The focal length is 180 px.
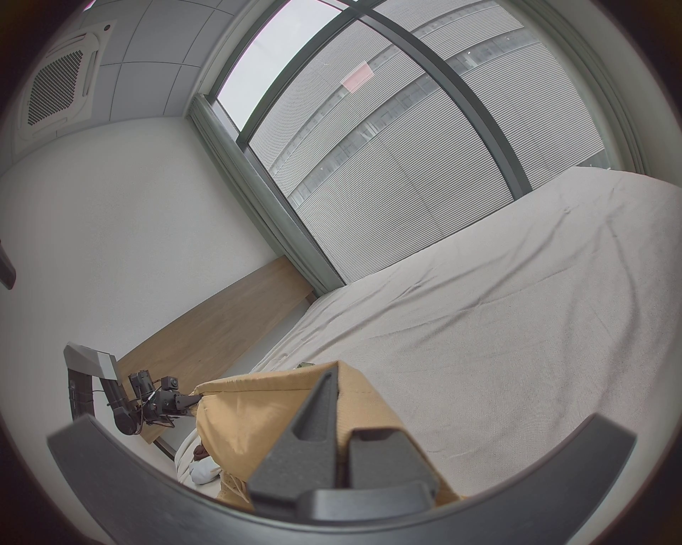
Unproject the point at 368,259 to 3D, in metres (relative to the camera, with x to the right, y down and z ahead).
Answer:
(0.207, -0.105, 1.339)

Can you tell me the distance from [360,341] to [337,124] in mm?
1312

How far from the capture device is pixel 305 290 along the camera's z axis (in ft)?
4.88

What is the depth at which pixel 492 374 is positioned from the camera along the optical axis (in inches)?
8.54

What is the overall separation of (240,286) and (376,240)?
0.98 meters

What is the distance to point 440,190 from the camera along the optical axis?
95.9 cm

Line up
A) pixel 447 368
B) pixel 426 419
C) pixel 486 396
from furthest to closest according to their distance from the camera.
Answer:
pixel 447 368 > pixel 426 419 > pixel 486 396

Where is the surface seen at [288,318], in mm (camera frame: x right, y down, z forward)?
(-387, 336, 1330)

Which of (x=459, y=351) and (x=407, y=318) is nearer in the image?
(x=459, y=351)

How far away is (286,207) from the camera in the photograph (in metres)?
1.43

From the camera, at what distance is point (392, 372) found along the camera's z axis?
373 millimetres

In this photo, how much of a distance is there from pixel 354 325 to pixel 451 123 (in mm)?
1204

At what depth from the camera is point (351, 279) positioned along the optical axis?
4.795 ft

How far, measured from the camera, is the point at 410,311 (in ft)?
1.79

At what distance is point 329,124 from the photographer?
1054mm

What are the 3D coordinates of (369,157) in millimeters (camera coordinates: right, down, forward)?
(188, -744, 1054)

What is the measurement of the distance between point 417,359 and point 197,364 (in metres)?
1.03

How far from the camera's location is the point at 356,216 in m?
1.26

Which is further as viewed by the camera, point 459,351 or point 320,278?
point 320,278

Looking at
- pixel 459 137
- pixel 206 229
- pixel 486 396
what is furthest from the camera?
pixel 206 229

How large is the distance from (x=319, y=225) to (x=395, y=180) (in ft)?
2.15

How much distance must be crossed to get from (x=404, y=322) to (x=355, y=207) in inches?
37.16
